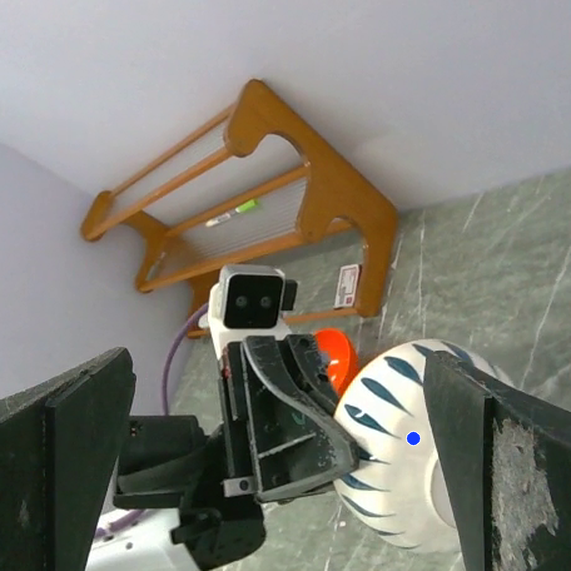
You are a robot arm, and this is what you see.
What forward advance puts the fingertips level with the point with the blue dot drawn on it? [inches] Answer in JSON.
{"answer_in": 0.5}
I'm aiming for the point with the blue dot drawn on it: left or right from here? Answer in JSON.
{"answer": "right"}
